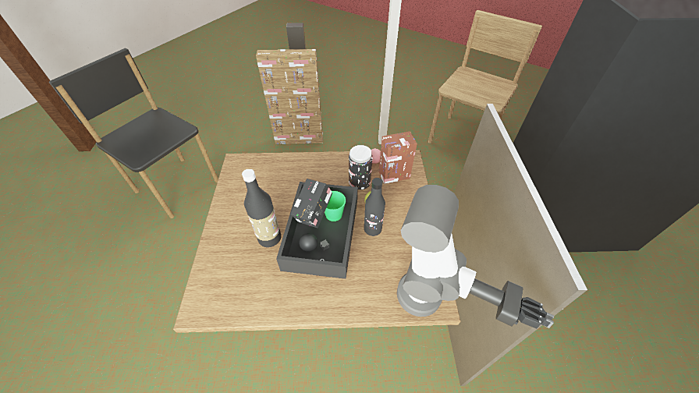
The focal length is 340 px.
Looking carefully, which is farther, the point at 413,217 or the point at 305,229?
the point at 305,229

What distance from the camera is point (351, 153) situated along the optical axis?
44.33 inches

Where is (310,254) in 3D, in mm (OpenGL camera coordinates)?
(-123, -181, -1048)

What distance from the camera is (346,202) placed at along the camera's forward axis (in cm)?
118.2

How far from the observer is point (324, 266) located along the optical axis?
0.95 metres

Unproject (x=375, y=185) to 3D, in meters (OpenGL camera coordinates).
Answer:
(0.072, 0.031, -0.929)

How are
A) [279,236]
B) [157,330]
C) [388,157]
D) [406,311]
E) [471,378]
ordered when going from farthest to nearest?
1. [157,330]
2. [471,378]
3. [388,157]
4. [279,236]
5. [406,311]

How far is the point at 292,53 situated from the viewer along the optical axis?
2.09 m

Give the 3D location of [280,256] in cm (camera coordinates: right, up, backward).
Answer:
(-19.8, -17.1, -96.3)

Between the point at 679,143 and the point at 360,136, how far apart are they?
185.2 centimetres

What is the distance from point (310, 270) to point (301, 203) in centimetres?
19.8

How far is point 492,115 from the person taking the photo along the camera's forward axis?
1170mm

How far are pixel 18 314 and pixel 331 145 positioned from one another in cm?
209.0

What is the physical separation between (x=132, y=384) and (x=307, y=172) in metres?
1.32

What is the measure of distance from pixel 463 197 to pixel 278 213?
809 millimetres

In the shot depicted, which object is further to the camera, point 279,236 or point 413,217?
point 279,236

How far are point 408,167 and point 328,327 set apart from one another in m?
0.60

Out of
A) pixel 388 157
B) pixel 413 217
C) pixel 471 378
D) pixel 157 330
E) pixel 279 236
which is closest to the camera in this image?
pixel 413 217

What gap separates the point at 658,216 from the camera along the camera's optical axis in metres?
1.75

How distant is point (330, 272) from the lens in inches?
38.56

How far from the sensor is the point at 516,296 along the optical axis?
81.4 cm

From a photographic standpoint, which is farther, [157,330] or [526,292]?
[157,330]

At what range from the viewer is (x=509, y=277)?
1073mm
